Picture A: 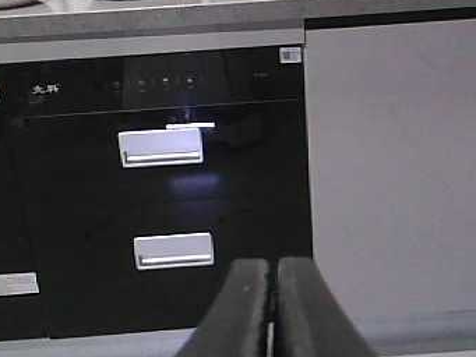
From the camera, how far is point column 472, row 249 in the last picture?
1.48 m

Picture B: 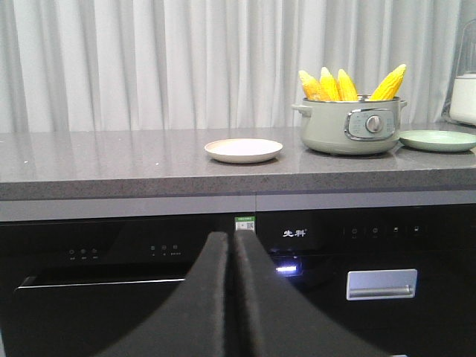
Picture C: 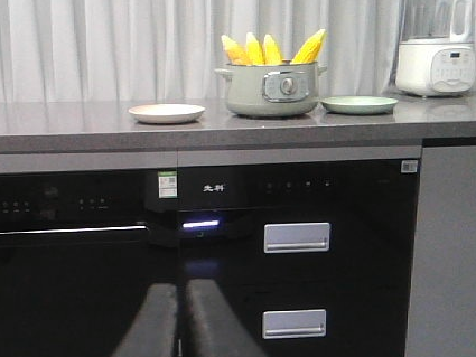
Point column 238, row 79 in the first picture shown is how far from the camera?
1.34 m

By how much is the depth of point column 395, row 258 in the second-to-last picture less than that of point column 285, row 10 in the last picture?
0.99 m

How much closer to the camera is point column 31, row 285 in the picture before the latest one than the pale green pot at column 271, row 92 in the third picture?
0.57 m

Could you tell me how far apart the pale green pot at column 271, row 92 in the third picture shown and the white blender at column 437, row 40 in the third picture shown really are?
0.71 m

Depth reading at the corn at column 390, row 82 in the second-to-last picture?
0.93 m

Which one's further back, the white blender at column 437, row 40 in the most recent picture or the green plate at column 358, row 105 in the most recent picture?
the white blender

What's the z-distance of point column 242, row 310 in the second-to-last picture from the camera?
0.09 m

